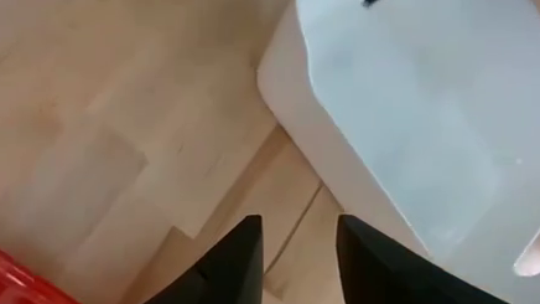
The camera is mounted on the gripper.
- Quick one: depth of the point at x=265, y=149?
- 24.0 centimetres
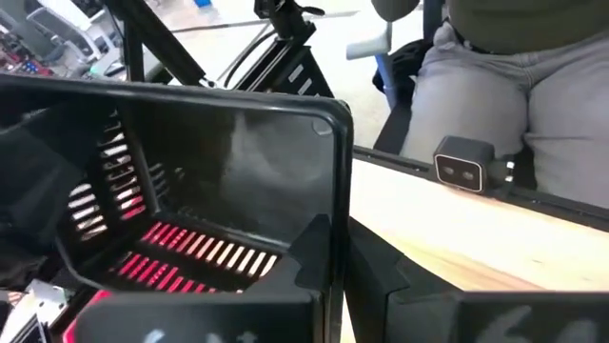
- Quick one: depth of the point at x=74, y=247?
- 16.1 centimetres
